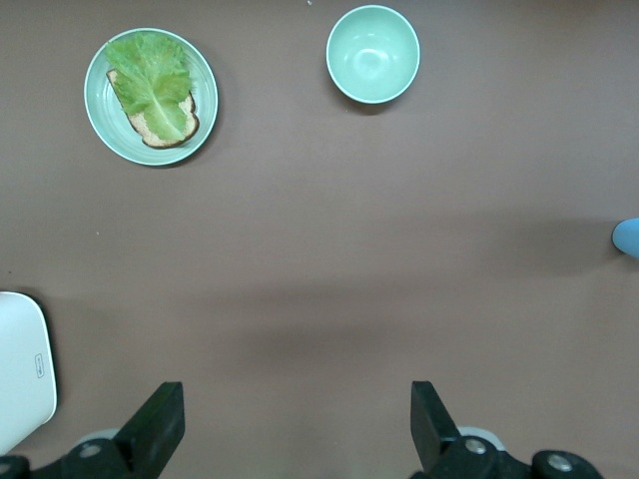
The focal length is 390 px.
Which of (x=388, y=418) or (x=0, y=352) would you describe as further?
(x=388, y=418)

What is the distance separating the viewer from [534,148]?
624 millimetres

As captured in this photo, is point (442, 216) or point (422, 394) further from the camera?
point (442, 216)

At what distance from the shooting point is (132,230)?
62.8cm

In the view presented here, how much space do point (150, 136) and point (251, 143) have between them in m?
0.152

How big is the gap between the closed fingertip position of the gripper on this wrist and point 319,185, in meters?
0.487

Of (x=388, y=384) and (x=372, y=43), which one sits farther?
(x=388, y=384)

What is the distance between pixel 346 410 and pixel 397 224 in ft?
1.111

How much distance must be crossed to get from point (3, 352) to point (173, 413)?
0.569 metres

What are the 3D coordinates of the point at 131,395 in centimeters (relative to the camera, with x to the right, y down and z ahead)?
(-33.2, 26.4, 66.7)

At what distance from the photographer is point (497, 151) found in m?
0.623

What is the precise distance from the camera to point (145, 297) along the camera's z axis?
2.113ft

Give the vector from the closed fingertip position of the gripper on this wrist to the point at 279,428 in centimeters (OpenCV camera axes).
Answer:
(-6.7, 26.4, 51.6)

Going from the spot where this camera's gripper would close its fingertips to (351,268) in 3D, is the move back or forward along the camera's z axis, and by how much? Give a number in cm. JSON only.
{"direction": "forward", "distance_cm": 48.0}

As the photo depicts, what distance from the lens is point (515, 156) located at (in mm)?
625

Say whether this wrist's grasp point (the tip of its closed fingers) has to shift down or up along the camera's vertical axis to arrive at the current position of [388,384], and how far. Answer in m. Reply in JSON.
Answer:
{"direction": "down", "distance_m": 0.184}

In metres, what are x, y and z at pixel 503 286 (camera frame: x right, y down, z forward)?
(0.307, 0.073, 0.654)

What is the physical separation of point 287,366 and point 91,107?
51.5cm

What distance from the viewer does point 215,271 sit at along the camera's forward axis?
64.1cm

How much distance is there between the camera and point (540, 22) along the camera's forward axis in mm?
598

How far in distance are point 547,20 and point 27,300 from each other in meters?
0.939

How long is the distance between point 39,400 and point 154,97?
509mm

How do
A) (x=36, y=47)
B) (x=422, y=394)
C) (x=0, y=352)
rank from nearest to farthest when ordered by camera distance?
(x=422, y=394) < (x=0, y=352) < (x=36, y=47)

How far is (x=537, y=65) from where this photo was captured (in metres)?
0.607

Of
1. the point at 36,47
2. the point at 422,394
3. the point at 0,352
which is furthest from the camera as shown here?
the point at 36,47

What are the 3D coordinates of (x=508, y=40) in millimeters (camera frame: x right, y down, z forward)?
(292, -319, 601)

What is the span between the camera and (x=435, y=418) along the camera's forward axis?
0.394 ft
